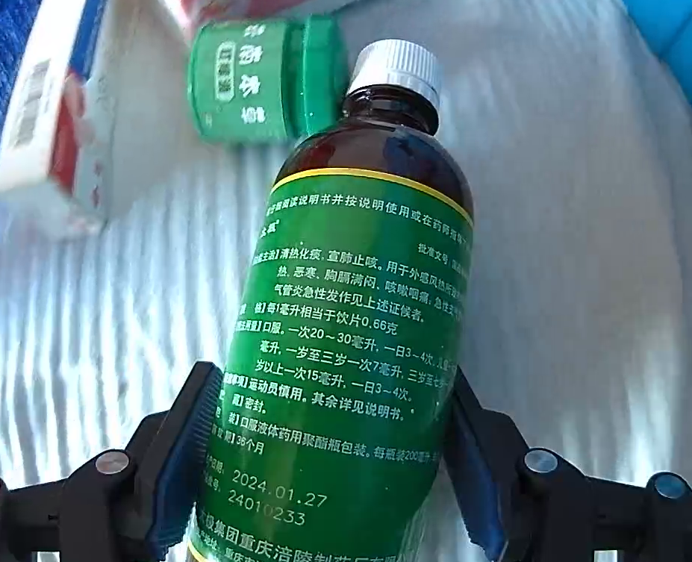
viewer distance to the green label at <359, 339> ... 8.1 centimeters
the bottle at <339, 376> distance from lens ... 7.9 centimeters
the spot at <33, 475> depth from viewpoint ... 11.8 centimeters
measured depth of the spot at <5, 286> ... 13.5 centimeters
the spot at <561, 245> depth estimate ... 13.1 centimeters
